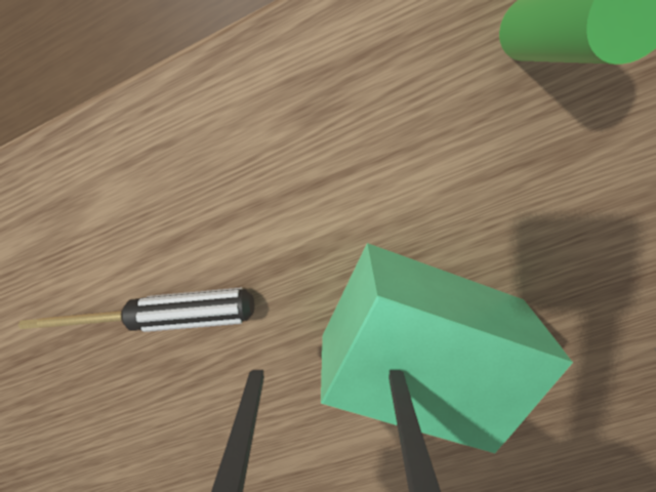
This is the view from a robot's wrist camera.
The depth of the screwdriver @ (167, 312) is 18.6 centimeters.
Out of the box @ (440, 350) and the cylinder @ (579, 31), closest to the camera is the cylinder.
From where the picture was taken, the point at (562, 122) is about 16.3 centimeters away.
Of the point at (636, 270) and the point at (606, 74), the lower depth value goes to the point at (606, 74).
